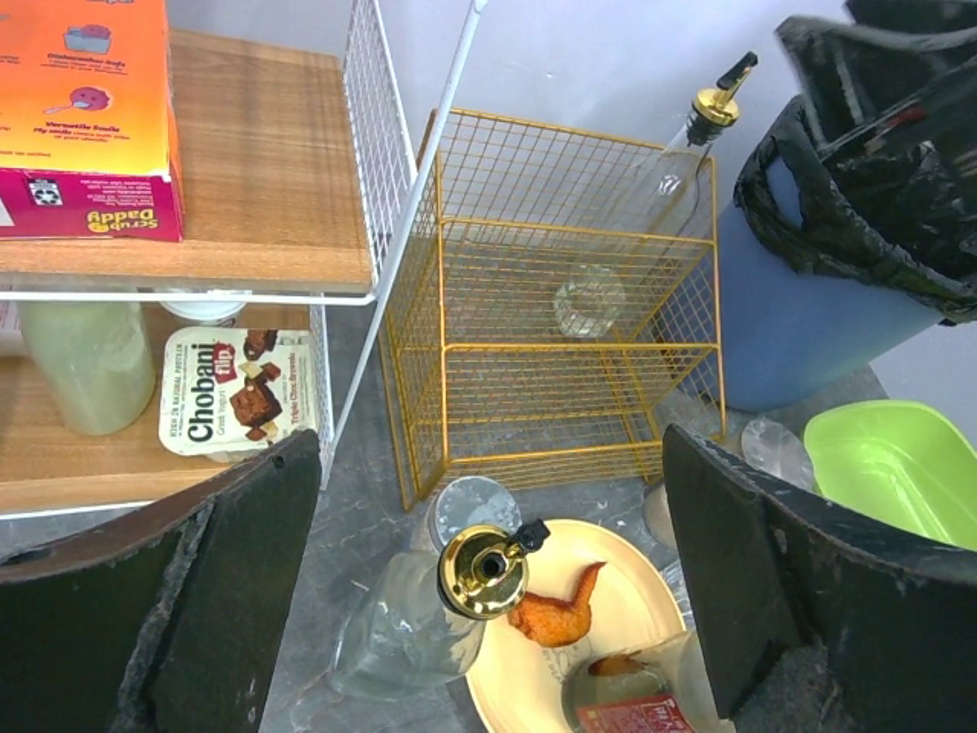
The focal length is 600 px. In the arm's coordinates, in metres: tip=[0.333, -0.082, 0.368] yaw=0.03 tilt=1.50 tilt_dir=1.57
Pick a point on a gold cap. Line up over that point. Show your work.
Gold cap: pixel (483, 571)
Where the gripper would land: (368, 625)
Gap right in the image ≈ 0.021 m
Gap up in the image ≈ -0.008 m (measured in the arm's xy plane; from this camera angle, the point appears above the landing spot)
Image right, in the arm's axes = (cos(yaw), sin(yaw)) = (cos(0.03), sin(0.03)) = (1.000, 0.030)
Image up, in the arm's axes = (-sin(yaw), cos(yaw)) = (-0.030, 1.000)
Move = gap right × image right + gap up × image up = 0.021 × (1.000, 0.030) + (-0.008) × (-0.030, 1.000) = (0.021, -0.007) m
New position = tip + move = (0.333, -0.082) + (0.021, -0.007) = (0.354, -0.089) m
Length of the move = √(0.021² + (-0.007)²) = 0.022 m
Already lined up (within 0.02 m)? 0.022 ≥ 0.02, so no
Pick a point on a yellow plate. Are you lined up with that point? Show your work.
Yellow plate: pixel (516, 675)
Where the gripper would land: (368, 625)
Gap right in the image ≈ 0.137 m
Gap up in the image ≈ 0.007 m (measured in the arm's xy plane; from this camera angle, the point appears below the landing spot)
Image right, in the arm's axes = (cos(yaw), sin(yaw)) = (cos(0.03), sin(0.03)) = (1.000, 0.030)
Image up, in the arm's axes = (-sin(yaw), cos(yaw)) = (-0.030, 1.000)
Move = gap right × image right + gap up × image up = 0.137 × (1.000, 0.030) + 0.007 × (-0.030, 1.000) = (0.137, 0.011) m
New position = tip + move = (0.333, -0.082) + (0.137, 0.011) = (0.470, -0.071) m
Length of the move = √(0.137² + 0.011²) = 0.137 m
Lined up (within 0.02 m)? 0.137 ≥ 0.02, so no
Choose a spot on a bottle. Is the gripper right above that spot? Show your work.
Bottle: pixel (412, 637)
Where the gripper would land: (368, 625)
Gap right in the image ≈ 0.018 m
Gap up in the image ≈ -0.010 m
Image right, in the arm's axes = (cos(yaw), sin(yaw)) = (cos(0.03), sin(0.03)) = (1.000, 0.030)
Image up, in the arm's axes = (-sin(yaw), cos(yaw)) = (-0.030, 1.000)
Move = gap right × image right + gap up × image up = 0.018 × (1.000, 0.030) + (-0.010) × (-0.030, 1.000) = (0.018, -0.009) m
New position = tip + move = (0.333, -0.082) + (0.018, -0.009) = (0.351, -0.091) m
Length of the move = √(0.018² + (-0.009)²) = 0.02012 m
Lined up (within 0.02 m)? 0.02012 ≥ 0.02, so no
